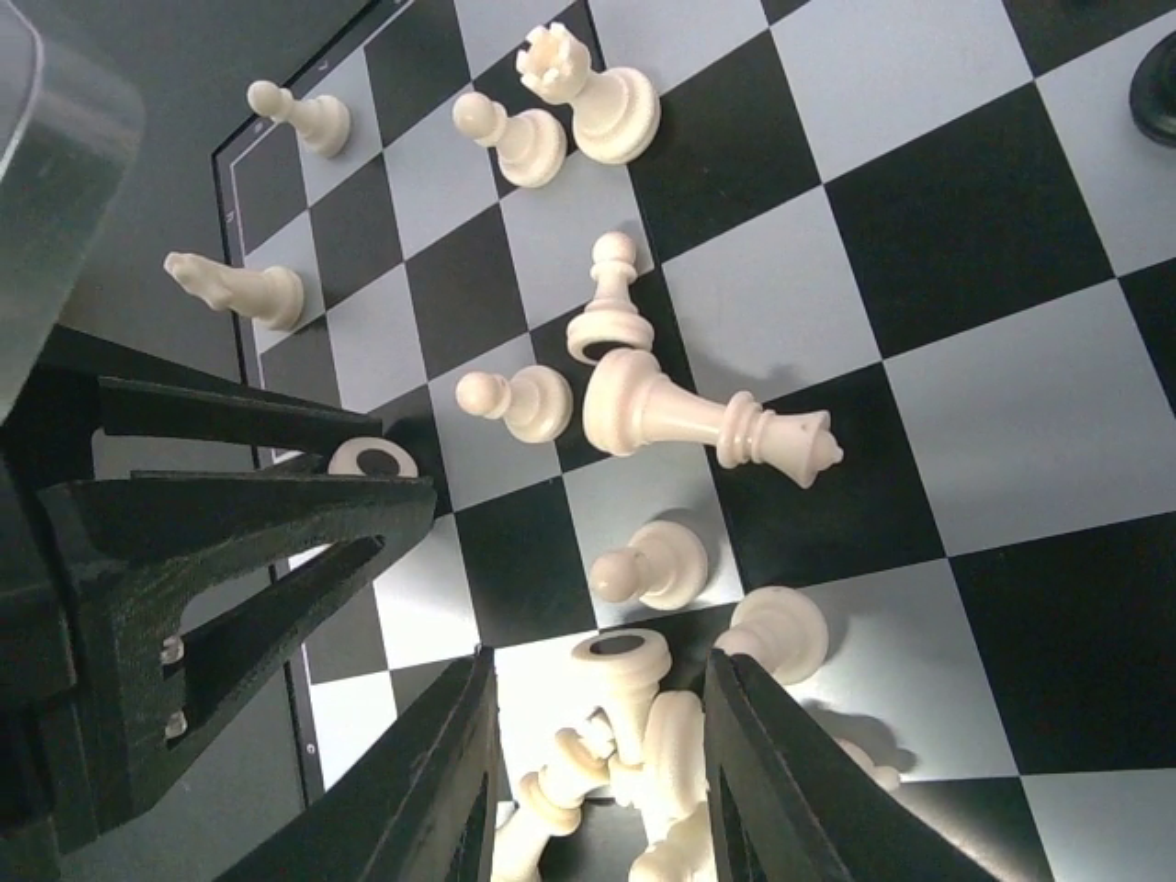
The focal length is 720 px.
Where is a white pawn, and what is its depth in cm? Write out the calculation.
Location: (528, 138)
Edges: (474, 92), (554, 173)
Apparent size = √((554 - 474)² + (173 - 92)²) = 114 px
True size ≈ 2.2 cm
Depth = focal length · true size / apparent size = 720 · 2.2 / 114 = 13.9 cm
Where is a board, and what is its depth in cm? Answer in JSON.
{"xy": [895, 210], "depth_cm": 11.2}
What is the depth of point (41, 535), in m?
0.091
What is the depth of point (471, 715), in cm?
7.9
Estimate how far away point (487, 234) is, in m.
0.160
